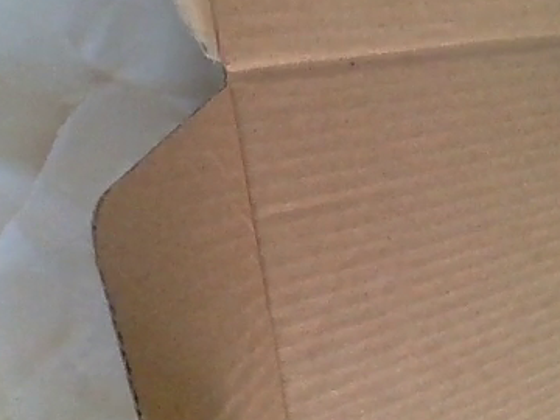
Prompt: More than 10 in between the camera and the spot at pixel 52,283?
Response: Nope.

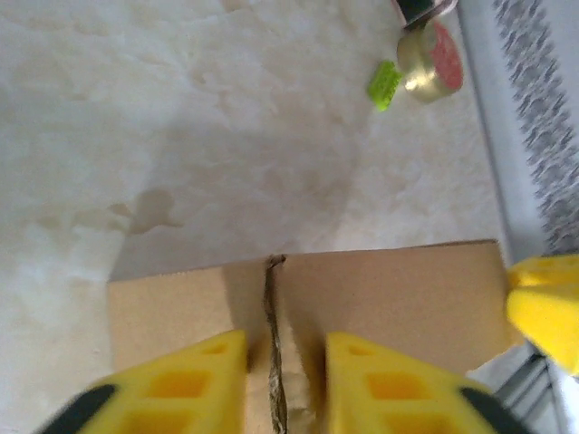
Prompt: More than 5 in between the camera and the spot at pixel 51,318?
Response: Yep.

